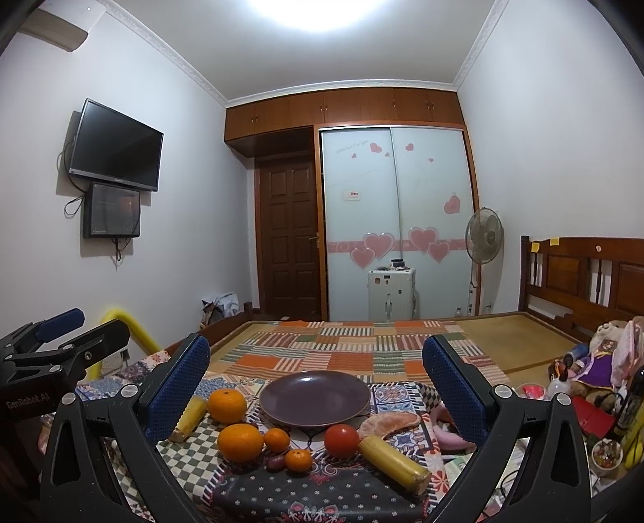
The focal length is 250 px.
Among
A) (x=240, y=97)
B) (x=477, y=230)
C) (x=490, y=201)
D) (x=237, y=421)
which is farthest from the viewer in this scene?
(x=240, y=97)

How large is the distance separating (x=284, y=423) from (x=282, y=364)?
687mm

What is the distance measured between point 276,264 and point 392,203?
158.1 cm

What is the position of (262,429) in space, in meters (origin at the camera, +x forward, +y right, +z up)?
(0.331, -0.092, -0.266)

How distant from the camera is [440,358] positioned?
0.09 m

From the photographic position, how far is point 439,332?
1.23 metres

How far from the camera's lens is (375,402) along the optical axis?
1.331ft

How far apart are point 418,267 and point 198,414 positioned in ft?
7.21

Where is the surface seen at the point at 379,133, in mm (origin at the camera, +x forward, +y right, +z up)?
(2219, 571, 1254)

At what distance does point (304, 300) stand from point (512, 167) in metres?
2.58

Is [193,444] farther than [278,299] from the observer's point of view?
No

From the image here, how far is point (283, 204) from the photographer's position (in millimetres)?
3035

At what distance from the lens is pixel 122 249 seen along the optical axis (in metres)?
1.18

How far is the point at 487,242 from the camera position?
5.312 feet

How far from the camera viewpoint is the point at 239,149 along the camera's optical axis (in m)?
2.71

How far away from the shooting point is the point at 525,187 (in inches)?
49.75

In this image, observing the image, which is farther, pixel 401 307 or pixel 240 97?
pixel 240 97

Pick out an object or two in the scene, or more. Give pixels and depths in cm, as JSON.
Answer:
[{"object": "empty purple plate", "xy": [314, 395], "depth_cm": 42.5}, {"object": "tomato", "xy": [342, 440], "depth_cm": 26.4}]
